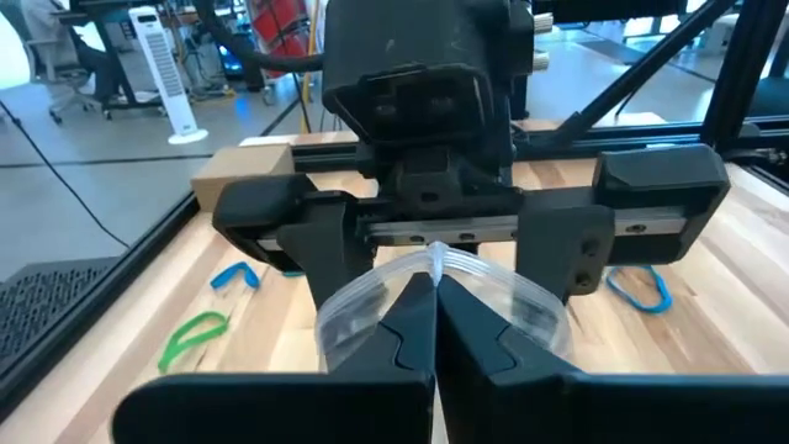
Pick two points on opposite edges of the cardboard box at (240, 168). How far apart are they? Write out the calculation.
Real span ≈ 14.1 cm
Edges: (194, 190), (289, 146)
Span in pixels = √((289 − 194)² + (190 − 146)²) = 105 px
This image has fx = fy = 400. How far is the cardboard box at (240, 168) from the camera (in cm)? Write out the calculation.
Distance from the camera = focal length × real span ÷ span in pixels = 400 × 14.1 ÷ 105 = 53.7 cm
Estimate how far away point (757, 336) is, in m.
0.296
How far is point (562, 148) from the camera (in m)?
0.578
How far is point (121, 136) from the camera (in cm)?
342.8
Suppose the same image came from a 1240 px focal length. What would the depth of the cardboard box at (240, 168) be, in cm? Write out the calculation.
Distance from the camera = focal length × real span ÷ span in pixels = 1240 × 14.1 ÷ 105 = 166.5 cm
